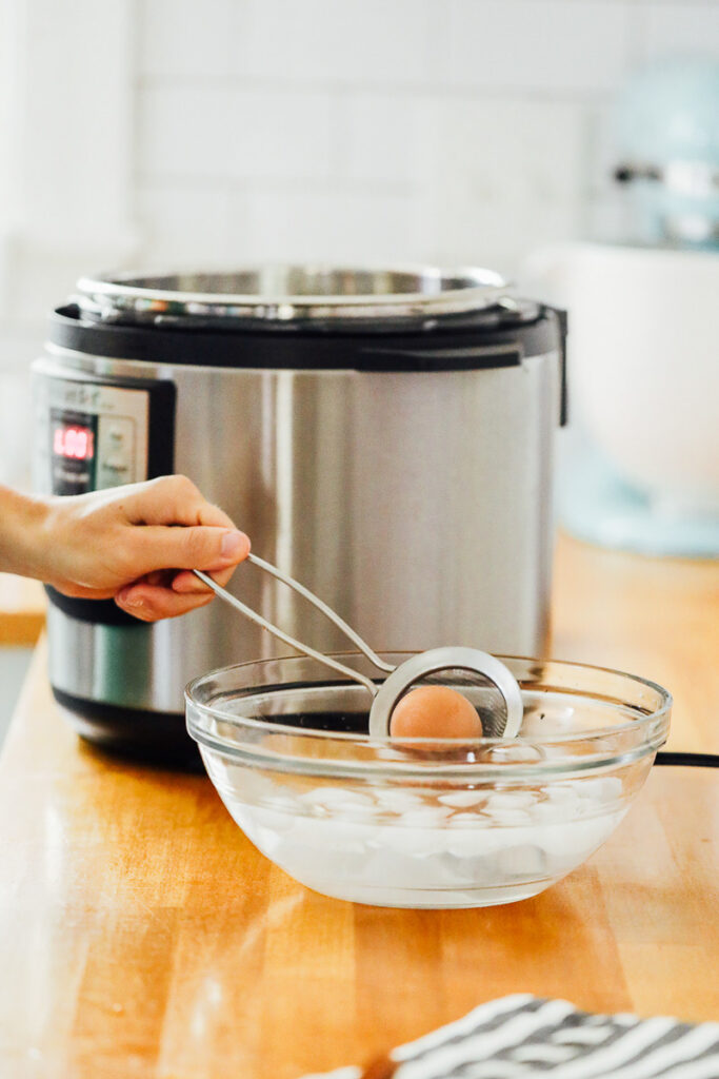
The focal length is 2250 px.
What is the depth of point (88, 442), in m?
1.354
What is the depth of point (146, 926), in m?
1.168
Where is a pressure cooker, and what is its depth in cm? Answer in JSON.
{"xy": [305, 464], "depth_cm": 131.7}
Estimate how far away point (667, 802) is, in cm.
134.7
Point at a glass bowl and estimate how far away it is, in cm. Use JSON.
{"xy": [422, 782], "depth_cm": 112.8}
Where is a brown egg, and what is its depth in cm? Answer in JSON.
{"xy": [435, 714], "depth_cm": 119.3}
